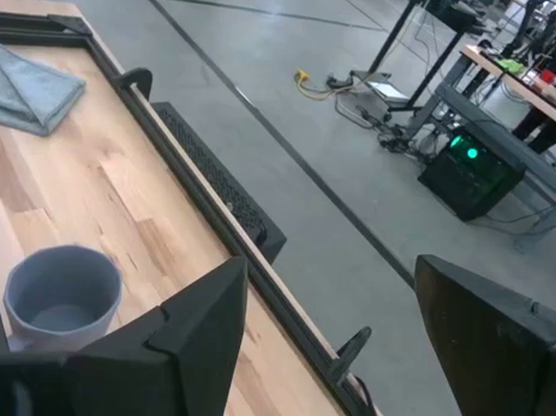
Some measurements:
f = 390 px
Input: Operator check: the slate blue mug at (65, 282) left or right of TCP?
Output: It's left for the slate blue mug at (65, 282).
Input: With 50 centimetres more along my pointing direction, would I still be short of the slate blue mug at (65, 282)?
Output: No.
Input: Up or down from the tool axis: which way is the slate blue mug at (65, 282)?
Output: It's down.
